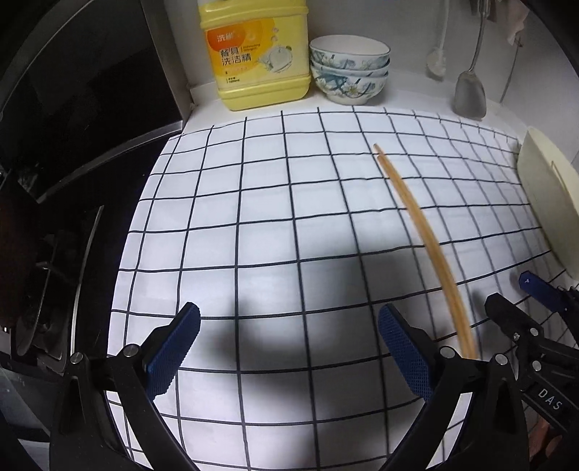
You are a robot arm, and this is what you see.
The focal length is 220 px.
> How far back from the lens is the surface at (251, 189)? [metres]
From the viewpoint of this photo, the surface at (251, 189) is 0.202 m away.
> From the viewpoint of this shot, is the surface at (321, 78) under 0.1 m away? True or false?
false
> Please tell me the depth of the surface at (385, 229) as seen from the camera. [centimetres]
The estimated depth of the surface at (385, 229) from the camera is 17.2 cm.
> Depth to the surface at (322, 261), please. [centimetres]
The z-distance from the camera to the surface at (322, 261) is 16.3 cm.
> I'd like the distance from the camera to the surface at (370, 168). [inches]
In camera coordinates, the surface at (370, 168) has a depth of 8.1 in.
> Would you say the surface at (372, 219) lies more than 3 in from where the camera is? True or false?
true
